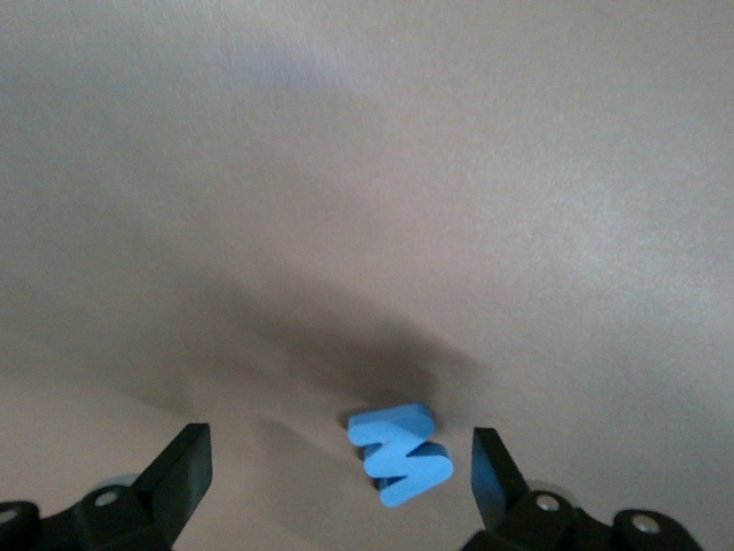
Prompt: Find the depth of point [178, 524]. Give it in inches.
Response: 4.9 in

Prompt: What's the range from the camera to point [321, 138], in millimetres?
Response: 144 mm

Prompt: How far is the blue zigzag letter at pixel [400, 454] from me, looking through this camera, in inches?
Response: 6.5 in

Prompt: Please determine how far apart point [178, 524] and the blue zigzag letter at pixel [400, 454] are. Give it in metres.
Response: 0.077 m

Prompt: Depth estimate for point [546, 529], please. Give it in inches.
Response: 3.7 in

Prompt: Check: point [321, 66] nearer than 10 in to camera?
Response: yes

